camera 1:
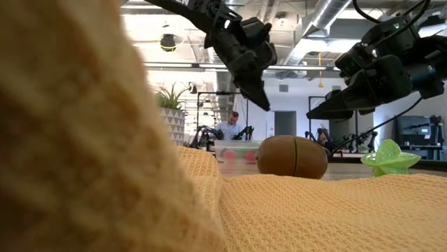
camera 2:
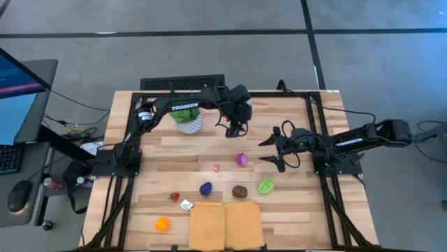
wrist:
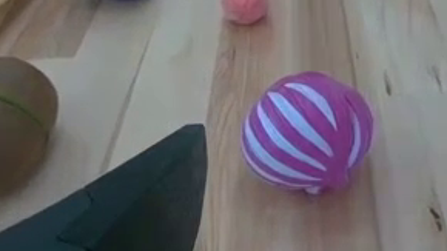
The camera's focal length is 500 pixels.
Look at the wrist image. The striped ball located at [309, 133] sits 18.9 cm from the camera.
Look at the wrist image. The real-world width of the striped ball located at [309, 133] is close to 4.8 cm.
